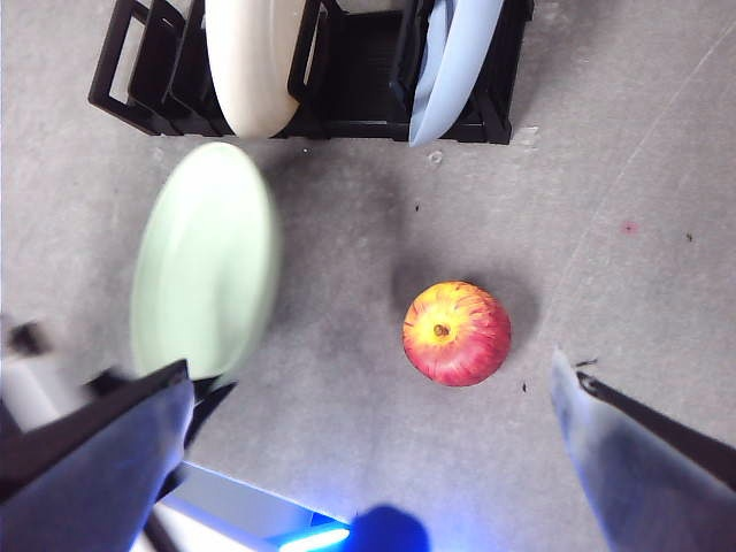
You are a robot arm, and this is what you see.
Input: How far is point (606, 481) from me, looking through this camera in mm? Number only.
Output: 90
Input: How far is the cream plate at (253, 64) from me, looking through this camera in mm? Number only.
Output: 346
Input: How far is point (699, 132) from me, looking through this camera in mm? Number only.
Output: 355
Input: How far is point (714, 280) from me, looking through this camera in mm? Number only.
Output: 336
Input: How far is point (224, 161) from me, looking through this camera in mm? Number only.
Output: 383
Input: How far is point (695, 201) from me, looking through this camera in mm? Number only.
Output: 349
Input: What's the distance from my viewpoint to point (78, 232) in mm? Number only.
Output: 598
